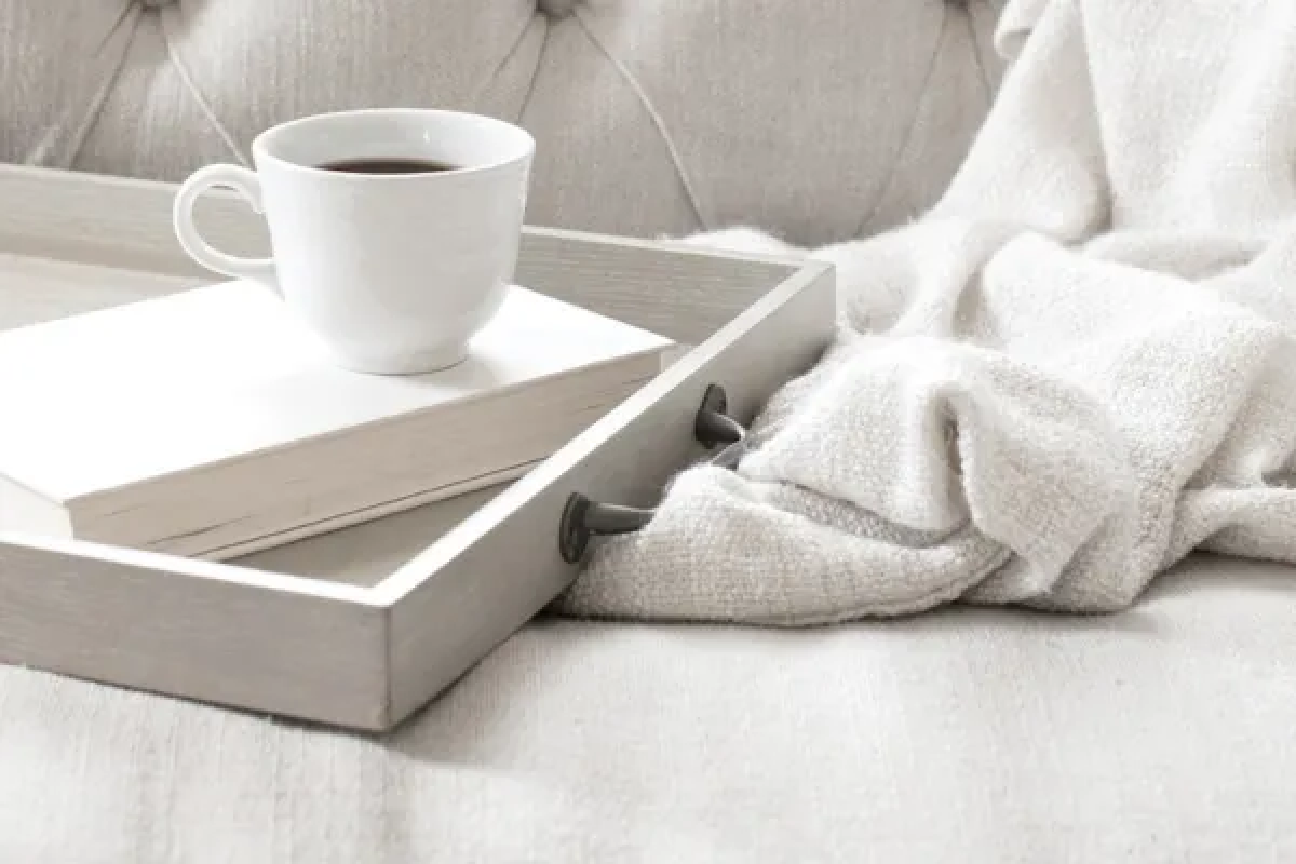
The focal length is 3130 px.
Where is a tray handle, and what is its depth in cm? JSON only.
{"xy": [636, 519], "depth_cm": 96.2}
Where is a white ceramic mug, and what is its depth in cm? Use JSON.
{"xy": [381, 230], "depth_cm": 99.6}
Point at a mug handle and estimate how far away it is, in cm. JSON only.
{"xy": [201, 245], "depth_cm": 105.2}
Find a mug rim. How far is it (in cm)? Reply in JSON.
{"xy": [359, 113], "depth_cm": 105.6}
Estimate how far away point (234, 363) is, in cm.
103.3
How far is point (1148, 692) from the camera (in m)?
0.92
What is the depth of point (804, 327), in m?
1.14
